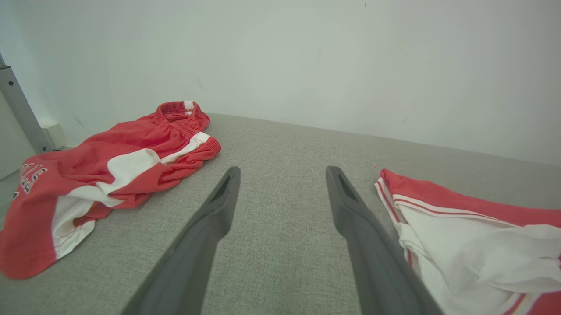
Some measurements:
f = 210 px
From the viewpoint of this photo, the spot at [88, 44] is 572 millimetres away.
The spot at [314, 143] is at a depth of 364 millimetres.
Comparing how far the spot at [321, 213] and the spot at [376, 20] are from the camera, the nearer is the spot at [321, 213].
